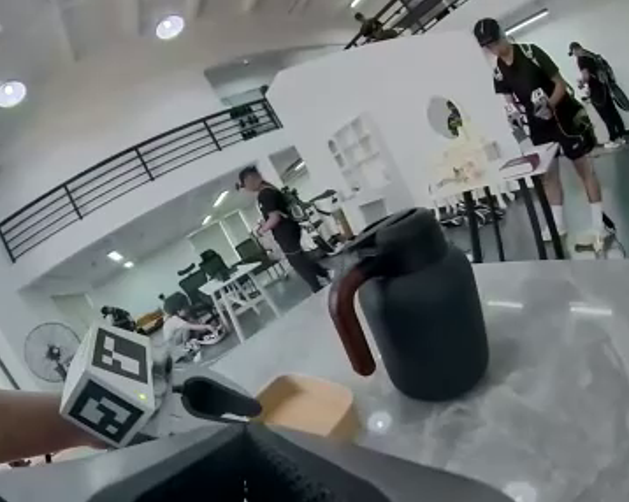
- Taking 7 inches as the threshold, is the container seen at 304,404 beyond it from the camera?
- yes
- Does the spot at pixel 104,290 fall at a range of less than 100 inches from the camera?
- no
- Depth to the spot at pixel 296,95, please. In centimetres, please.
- roughly 486.8 centimetres
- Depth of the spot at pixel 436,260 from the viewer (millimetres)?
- roughly 263 millimetres
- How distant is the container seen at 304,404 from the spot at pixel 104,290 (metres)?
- roughly 8.846 metres
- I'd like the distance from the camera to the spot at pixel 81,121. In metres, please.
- roughly 3.594 metres
